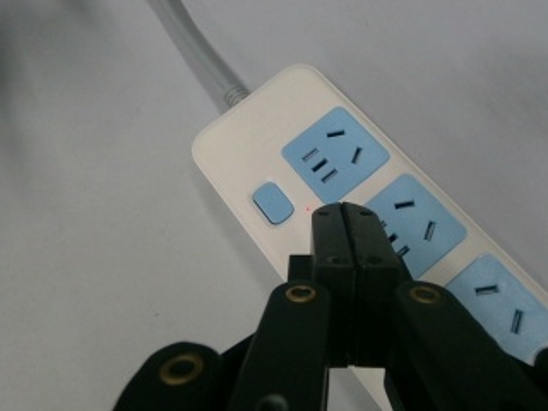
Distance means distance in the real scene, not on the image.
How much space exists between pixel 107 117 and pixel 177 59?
0.177ft

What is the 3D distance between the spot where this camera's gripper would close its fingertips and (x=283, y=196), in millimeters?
46

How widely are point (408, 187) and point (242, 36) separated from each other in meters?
0.14

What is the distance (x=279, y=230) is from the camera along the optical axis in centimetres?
15.0

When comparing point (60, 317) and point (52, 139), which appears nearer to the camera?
point (60, 317)

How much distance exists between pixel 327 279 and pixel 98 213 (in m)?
0.17

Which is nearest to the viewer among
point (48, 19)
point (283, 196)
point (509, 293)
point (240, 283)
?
point (509, 293)

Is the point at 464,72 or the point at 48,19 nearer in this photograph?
the point at 464,72

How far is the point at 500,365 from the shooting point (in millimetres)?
51

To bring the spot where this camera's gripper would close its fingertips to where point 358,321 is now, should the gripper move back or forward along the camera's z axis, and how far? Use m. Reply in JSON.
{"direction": "back", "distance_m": 0.038}

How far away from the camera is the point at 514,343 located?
12.0cm

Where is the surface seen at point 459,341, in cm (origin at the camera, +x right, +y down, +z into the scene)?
(2.9, 2.1, 5.6)

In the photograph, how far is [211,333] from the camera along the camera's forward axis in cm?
17.2

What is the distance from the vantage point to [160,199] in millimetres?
200

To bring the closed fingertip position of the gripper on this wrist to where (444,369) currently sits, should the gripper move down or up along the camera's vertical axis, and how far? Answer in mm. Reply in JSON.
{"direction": "down", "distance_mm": 17}

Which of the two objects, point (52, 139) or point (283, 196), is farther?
point (52, 139)

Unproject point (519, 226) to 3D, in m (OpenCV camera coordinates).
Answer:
(0.110, 0.010, 0.157)

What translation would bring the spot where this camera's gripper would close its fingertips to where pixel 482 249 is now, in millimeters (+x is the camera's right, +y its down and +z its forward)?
(59, 10, 19)

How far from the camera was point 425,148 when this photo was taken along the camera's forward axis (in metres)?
0.18

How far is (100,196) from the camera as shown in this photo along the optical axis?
20.9 cm

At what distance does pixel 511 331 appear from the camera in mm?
121

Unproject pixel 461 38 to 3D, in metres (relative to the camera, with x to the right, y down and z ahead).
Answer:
(0.101, -0.090, 0.193)

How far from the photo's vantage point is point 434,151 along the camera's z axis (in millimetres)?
177

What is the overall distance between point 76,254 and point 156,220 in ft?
0.15

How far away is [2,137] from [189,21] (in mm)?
134

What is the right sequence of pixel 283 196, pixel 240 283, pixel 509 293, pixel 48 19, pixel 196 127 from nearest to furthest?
pixel 509 293, pixel 283 196, pixel 240 283, pixel 196 127, pixel 48 19

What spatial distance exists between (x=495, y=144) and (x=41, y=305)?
23.8 centimetres
